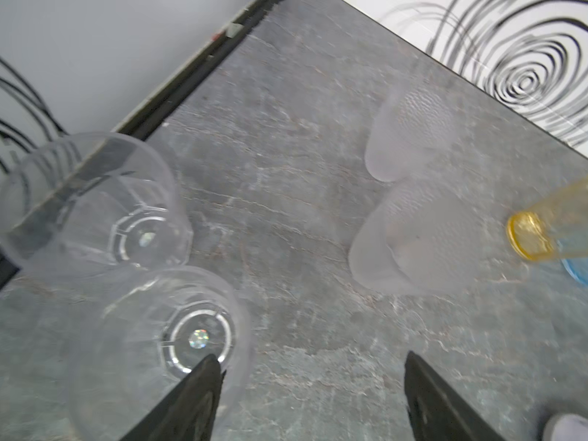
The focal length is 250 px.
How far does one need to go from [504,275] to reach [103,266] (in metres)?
0.412

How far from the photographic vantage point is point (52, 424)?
0.183m

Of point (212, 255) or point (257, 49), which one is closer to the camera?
point (212, 255)

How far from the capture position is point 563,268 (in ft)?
0.952

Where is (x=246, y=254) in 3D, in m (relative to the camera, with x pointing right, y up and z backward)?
(-0.044, -0.031, -0.239)

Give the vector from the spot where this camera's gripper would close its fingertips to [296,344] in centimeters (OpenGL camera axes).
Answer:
(-0.4, -5.1, -12.7)

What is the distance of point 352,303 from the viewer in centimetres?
23.9

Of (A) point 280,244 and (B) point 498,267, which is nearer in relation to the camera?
(A) point 280,244

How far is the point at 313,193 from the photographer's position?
27.1cm

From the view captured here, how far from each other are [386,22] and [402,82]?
13.9 centimetres

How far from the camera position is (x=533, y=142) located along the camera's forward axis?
35.6 centimetres

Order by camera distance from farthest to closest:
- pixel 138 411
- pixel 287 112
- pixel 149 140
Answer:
1. pixel 287 112
2. pixel 149 140
3. pixel 138 411

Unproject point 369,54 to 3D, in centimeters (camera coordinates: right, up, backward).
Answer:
(11.2, 22.8, -35.8)

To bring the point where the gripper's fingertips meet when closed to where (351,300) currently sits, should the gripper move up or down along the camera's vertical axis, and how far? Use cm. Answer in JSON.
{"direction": "down", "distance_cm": 2.2}

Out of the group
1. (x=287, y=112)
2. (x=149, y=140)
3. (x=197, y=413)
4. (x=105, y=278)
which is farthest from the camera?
(x=287, y=112)

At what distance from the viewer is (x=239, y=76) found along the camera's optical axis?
0.306 m

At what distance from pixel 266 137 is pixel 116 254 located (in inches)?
6.97

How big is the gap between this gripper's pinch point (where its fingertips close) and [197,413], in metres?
0.039

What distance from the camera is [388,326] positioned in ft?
0.775

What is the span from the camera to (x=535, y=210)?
26.3 cm

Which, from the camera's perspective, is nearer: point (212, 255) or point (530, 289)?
point (212, 255)

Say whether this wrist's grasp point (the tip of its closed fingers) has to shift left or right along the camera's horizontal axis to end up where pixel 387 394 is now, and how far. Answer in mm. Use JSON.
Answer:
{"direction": "right", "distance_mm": 78}

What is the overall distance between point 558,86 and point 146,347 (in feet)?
2.049

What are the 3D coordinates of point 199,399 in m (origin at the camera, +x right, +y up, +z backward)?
(-0.029, -0.052, -0.079)

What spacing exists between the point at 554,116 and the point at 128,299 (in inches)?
25.20

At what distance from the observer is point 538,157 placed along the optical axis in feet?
1.141

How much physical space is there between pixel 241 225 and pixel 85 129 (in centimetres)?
19.6
